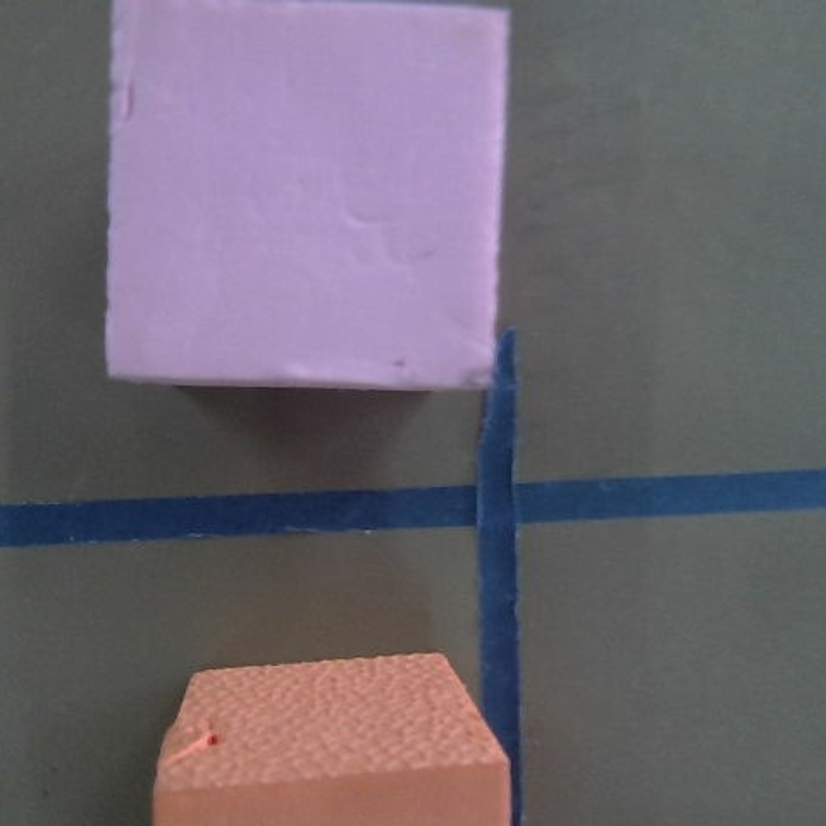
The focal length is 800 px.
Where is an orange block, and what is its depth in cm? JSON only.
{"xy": [379, 740], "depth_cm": 13.8}
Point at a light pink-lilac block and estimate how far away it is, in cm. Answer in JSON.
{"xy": [307, 150], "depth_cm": 12.6}
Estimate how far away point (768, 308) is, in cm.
19.5
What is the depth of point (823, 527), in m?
0.197
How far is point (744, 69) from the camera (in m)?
0.192
